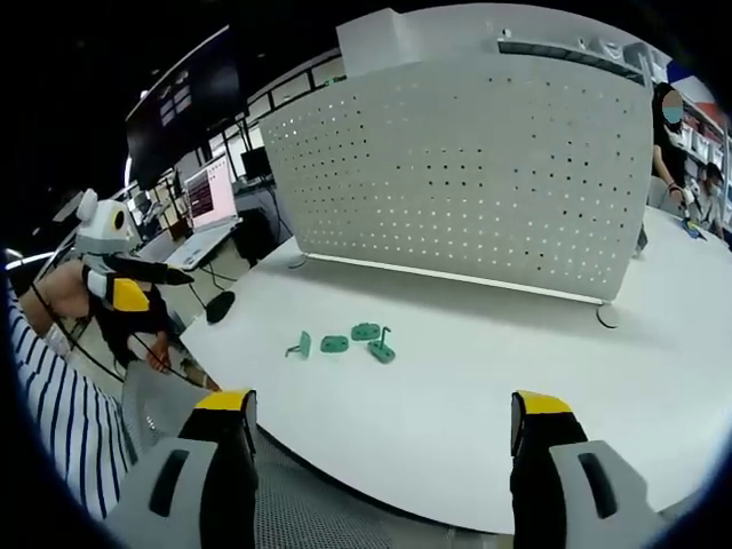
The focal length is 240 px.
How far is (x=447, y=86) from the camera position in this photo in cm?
23.4

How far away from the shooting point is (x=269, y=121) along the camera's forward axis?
0.396 m

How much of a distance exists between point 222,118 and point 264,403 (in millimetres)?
702

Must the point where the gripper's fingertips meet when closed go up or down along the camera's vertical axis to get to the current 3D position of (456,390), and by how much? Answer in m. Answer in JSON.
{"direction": "down", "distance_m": 0.078}

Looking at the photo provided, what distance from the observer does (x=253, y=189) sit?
8.057 feet

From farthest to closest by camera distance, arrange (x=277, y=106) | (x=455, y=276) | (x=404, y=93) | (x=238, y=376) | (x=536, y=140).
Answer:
(x=277, y=106), (x=455, y=276), (x=238, y=376), (x=404, y=93), (x=536, y=140)

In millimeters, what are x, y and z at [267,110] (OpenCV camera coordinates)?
(-2265, -3406, 3534)

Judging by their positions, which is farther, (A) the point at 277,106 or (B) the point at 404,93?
(A) the point at 277,106

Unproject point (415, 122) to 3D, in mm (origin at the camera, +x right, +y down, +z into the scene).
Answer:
(50, -227, 291)

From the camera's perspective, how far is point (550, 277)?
0.329 meters

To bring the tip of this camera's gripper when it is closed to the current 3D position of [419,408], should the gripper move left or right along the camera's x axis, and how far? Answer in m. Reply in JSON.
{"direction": "right", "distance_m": 0.034}

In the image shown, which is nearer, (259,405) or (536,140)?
(536,140)

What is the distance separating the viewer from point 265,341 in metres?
0.389

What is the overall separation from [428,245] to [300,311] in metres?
0.267

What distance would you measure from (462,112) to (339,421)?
0.427m

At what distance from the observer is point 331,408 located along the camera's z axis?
273 mm

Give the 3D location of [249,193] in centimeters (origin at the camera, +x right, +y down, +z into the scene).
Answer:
(-154.9, -103.5, 243.3)

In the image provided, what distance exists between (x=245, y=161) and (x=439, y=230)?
299.1 cm

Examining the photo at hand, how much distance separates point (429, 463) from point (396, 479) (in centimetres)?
3.9

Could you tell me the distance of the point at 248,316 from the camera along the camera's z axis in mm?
459

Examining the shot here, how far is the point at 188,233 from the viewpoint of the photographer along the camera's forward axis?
3433 mm

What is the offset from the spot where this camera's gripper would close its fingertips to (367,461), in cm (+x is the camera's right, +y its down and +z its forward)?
(-2.5, 14.2, 8.3)

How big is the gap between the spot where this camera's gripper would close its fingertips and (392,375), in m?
0.186

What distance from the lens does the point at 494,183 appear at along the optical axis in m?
0.295

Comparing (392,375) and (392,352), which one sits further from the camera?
(392,352)

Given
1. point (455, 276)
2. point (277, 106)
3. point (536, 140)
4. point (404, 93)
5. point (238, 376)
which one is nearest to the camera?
point (536, 140)

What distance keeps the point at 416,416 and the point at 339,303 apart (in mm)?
253
